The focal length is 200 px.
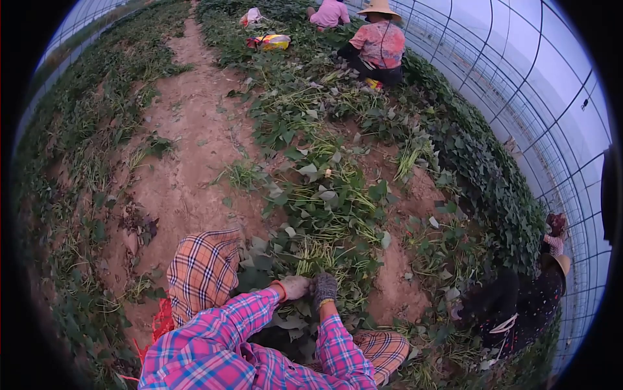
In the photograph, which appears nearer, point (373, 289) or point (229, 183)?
point (373, 289)

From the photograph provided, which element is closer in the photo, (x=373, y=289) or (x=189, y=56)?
(x=373, y=289)

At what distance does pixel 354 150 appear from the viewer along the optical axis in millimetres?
983

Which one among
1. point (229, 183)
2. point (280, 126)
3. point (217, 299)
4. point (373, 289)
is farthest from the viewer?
point (280, 126)

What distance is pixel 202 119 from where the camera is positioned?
1.038 meters

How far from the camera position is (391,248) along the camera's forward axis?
2.693 ft

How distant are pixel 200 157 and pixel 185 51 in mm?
1829

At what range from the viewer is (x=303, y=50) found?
1507 mm

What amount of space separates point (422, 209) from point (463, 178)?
1.787ft

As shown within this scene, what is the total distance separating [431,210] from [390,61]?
115.8 centimetres

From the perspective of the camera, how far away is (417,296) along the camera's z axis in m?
0.758

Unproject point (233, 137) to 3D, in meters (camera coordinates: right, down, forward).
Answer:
(-0.478, -0.340, 1.076)

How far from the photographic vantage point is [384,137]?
3.721 ft

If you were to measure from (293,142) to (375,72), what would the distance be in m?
0.924

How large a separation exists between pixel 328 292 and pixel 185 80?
5.833 feet

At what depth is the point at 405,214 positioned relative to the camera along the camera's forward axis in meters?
1.057

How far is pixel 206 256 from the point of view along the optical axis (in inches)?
12.63

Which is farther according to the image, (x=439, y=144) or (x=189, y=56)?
(x=189, y=56)

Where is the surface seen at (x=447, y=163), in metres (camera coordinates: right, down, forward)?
(0.996, -0.240, 1.235)

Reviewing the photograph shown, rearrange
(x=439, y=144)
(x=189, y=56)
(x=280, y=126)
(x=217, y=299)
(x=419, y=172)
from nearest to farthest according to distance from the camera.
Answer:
(x=217, y=299)
(x=280, y=126)
(x=419, y=172)
(x=439, y=144)
(x=189, y=56)

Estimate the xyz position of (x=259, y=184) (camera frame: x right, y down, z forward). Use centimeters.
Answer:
(-27.0, -5.0, 95.9)

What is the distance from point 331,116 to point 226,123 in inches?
27.57

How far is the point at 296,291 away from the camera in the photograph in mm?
513
